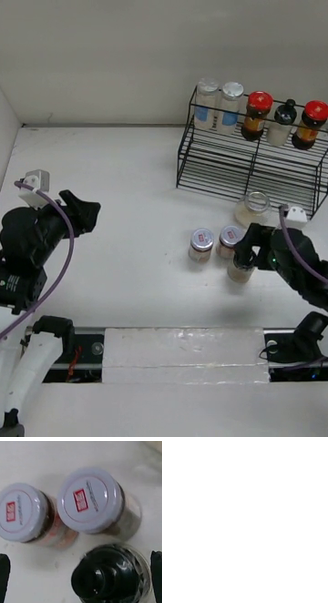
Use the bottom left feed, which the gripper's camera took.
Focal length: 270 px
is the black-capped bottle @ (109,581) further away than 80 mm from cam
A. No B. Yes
B
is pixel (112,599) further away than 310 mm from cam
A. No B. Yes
A
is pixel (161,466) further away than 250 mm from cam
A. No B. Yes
B
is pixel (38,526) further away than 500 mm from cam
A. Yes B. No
B
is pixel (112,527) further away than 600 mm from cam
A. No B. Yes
A
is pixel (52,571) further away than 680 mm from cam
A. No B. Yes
A
